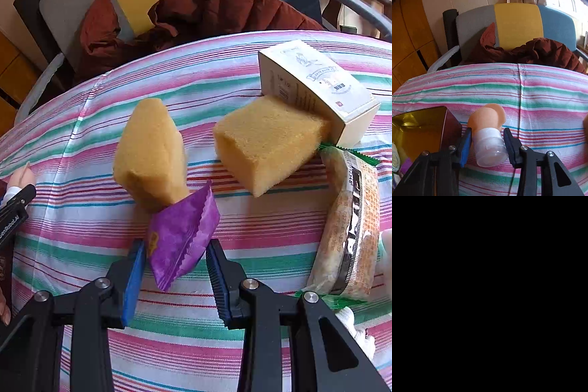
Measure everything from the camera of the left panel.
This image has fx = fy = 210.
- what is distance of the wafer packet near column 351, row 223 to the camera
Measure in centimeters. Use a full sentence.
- The depth of the wafer packet near column 351, row 223 is 8.3 cm.
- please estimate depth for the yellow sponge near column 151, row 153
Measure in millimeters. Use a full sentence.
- In this image, the depth of the yellow sponge near column 151, row 153 is roughly 112 mm.
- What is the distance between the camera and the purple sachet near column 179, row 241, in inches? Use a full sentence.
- From where the picture was taken, the purple sachet near column 179, row 241 is about 3.9 in away.
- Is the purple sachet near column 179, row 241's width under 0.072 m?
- Yes.
